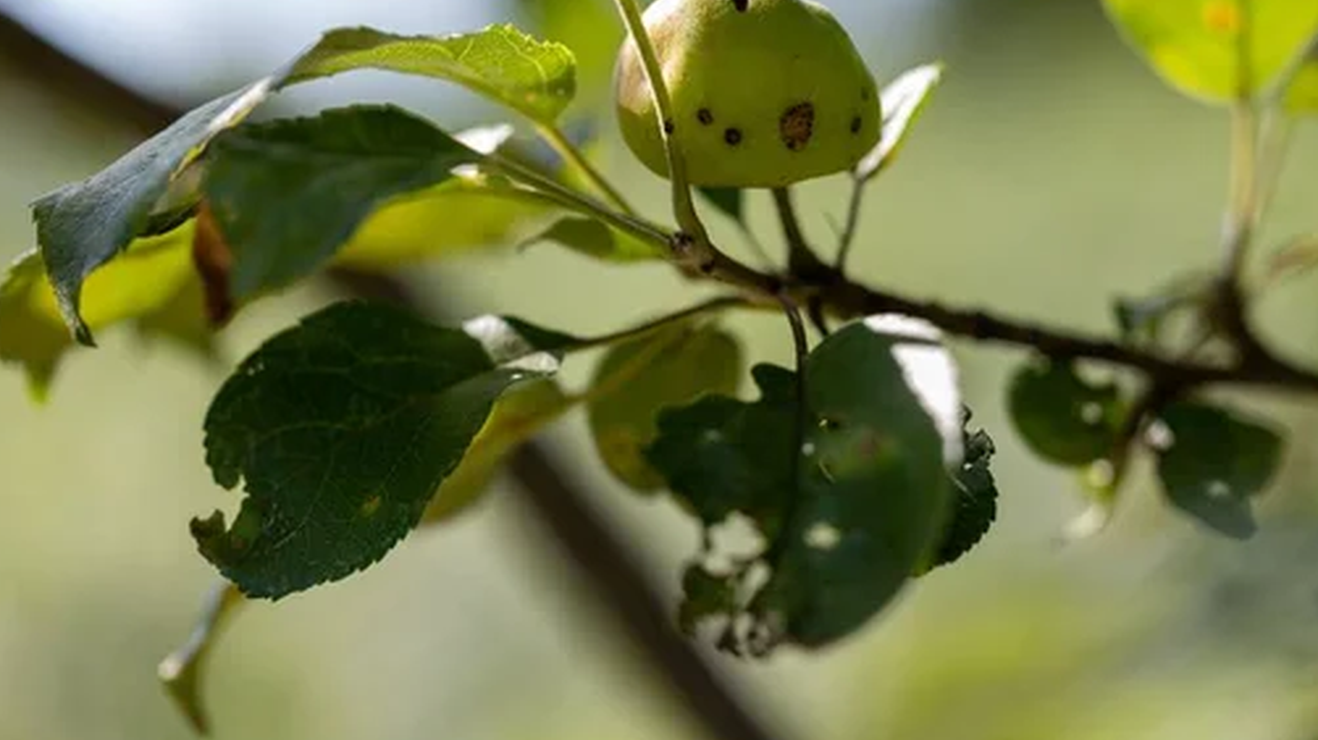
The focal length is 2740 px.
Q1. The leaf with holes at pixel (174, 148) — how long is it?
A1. 7.3 cm

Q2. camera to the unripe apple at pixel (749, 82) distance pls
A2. 37.4 cm

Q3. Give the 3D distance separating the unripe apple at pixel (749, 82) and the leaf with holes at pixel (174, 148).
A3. 7.8 cm

